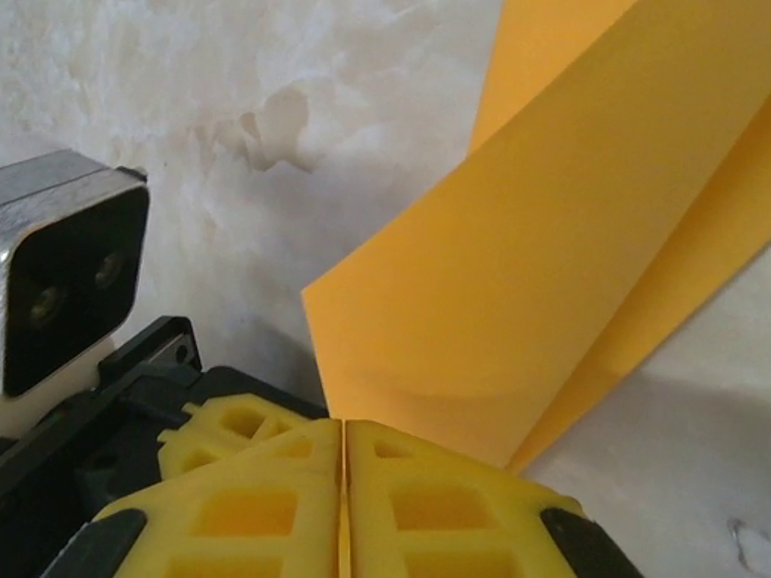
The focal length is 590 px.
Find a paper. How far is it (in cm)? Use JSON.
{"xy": [497, 341], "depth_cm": 12.6}
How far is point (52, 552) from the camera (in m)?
0.130
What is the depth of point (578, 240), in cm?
10.9
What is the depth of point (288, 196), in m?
0.190
